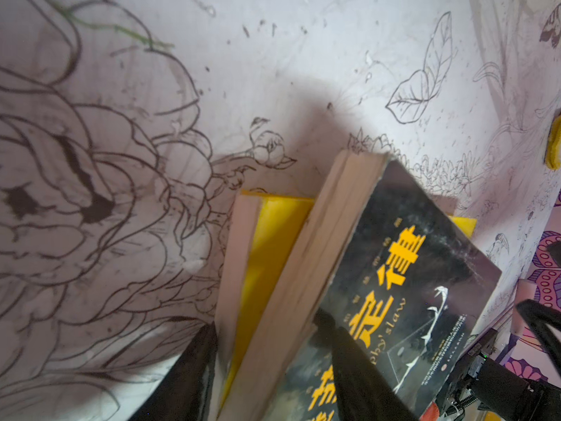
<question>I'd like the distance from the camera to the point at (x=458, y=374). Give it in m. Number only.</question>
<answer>0.371</answer>
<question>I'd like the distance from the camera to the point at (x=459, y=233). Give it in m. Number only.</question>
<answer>0.131</answer>
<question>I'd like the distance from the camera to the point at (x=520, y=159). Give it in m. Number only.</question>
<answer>0.279</answer>
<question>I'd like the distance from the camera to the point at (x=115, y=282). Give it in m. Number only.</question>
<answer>0.075</answer>
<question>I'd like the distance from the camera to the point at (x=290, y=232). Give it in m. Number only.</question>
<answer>0.089</answer>
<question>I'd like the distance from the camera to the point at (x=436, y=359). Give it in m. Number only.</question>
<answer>0.186</answer>
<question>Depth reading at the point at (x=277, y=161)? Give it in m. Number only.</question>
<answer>0.096</answer>
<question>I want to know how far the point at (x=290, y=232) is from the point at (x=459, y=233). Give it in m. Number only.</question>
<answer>0.103</answer>
